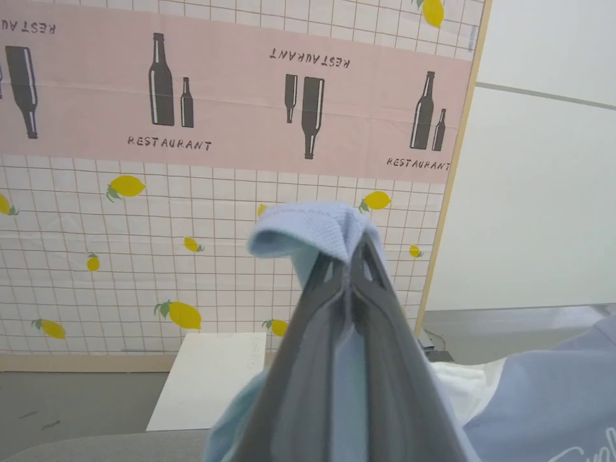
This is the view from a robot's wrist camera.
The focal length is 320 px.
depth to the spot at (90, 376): 95.0 cm
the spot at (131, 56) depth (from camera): 64.8 cm
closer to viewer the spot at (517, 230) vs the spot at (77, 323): the spot at (77, 323)
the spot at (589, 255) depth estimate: 116.6 cm
